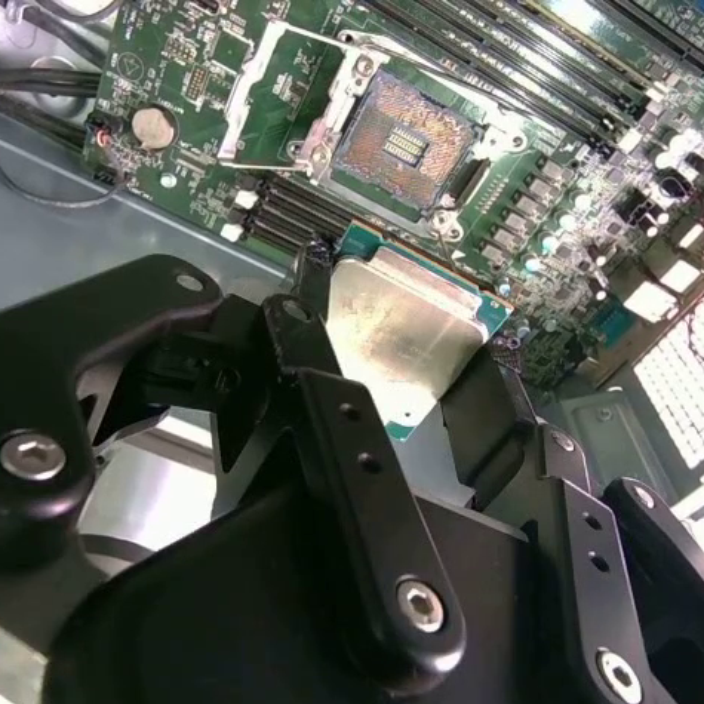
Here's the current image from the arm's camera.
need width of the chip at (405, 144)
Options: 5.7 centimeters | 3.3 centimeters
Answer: 5.7 centimeters
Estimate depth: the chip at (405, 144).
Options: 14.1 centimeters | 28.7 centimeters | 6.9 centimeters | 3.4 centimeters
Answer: 28.7 centimeters
